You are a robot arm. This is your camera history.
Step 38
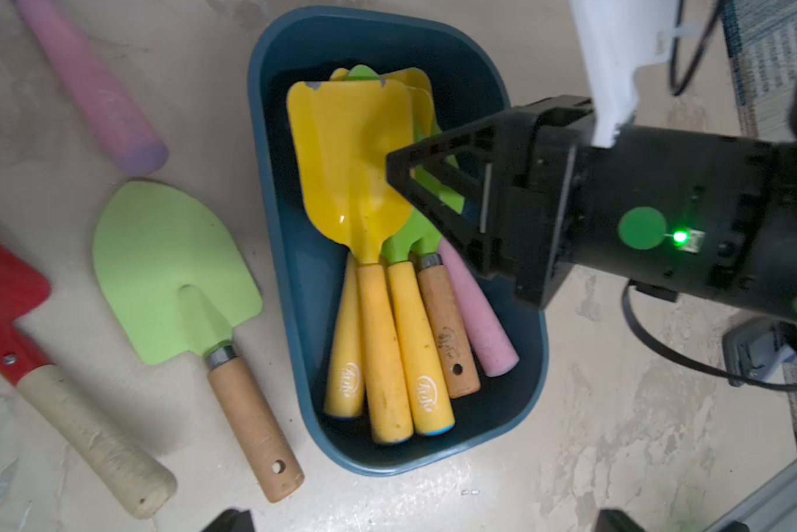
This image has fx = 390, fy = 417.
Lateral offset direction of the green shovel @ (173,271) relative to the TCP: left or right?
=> left
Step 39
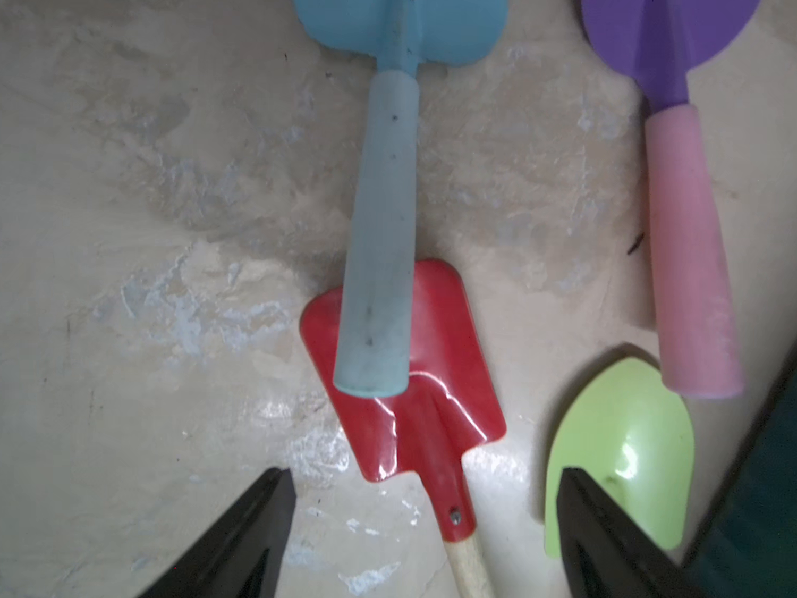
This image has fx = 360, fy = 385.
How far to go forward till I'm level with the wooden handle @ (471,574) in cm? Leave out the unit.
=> 2.2
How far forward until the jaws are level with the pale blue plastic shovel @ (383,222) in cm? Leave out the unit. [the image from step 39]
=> 4.6
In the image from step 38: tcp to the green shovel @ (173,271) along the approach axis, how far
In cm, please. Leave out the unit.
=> 15.2
